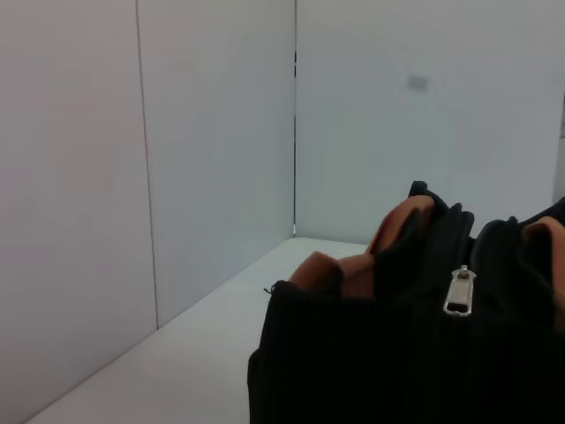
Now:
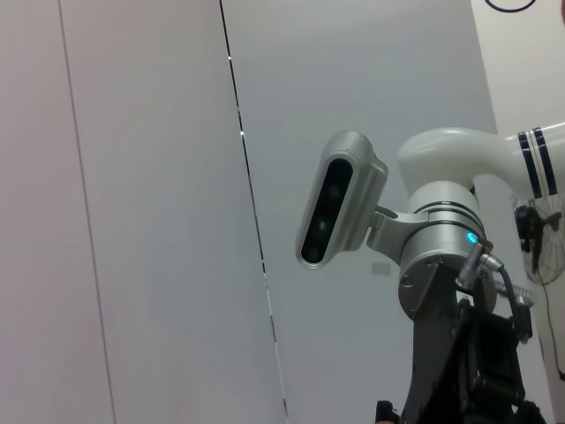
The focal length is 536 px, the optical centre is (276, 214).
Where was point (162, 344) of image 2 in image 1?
[192, 114]
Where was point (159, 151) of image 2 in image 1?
out of view
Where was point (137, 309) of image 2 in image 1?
[172, 72]
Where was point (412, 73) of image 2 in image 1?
out of view
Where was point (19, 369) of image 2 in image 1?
[62, 103]
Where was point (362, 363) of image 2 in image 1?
[373, 171]
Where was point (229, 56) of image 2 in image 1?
out of view
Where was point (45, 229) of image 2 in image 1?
out of view
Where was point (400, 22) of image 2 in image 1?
out of view
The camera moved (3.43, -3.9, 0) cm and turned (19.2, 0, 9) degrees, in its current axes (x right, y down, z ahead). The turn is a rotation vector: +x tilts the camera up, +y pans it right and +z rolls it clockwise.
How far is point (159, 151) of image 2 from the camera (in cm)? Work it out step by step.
Match in image 1: out of view, so can't triangulate
Depth by eye: about 68.4 cm
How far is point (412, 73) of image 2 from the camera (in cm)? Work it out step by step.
Match in image 1: out of view, so can't triangulate
Depth by eye: about 85.1 cm
